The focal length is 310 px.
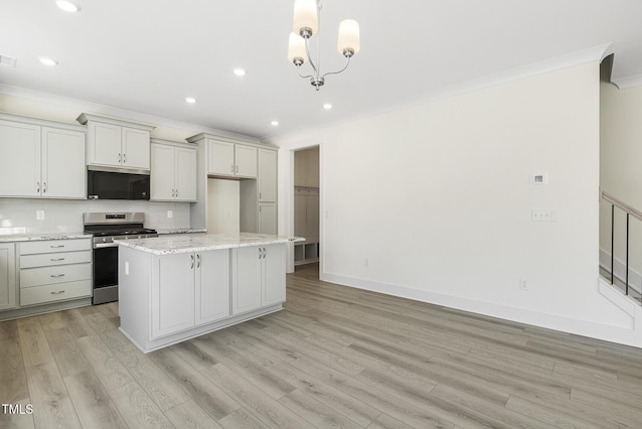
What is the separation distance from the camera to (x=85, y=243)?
13.0 feet

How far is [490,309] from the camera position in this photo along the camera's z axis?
357 centimetres

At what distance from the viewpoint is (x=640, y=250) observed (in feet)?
11.5

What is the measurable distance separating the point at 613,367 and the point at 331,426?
2.32 m

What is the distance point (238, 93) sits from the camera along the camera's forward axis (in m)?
4.02

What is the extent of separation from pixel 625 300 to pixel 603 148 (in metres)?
1.90

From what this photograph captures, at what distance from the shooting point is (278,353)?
2655 millimetres

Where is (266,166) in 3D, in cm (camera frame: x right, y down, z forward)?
(-105, -92, 592)

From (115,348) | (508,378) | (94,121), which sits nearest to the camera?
(508,378)

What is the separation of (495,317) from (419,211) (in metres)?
1.52

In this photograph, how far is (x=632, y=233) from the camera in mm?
3512

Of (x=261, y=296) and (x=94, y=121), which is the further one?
(x=94, y=121)

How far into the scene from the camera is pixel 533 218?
3274mm

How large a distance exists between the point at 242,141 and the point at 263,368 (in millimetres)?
4102

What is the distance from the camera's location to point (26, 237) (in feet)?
11.9

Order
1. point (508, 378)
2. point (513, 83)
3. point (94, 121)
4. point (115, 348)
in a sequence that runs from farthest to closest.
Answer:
point (94, 121) > point (513, 83) > point (115, 348) > point (508, 378)

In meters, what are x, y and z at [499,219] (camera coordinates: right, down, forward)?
(2.02, 0.05, 3.50)

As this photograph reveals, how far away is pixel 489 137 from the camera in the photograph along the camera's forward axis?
11.7 feet

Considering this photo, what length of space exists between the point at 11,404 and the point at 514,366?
11.5ft

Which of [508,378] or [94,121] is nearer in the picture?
[508,378]

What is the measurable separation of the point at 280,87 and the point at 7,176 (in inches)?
133

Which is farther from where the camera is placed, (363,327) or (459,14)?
(363,327)

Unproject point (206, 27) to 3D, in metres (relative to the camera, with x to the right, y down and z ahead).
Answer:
(-0.95, -1.55, 2.57)
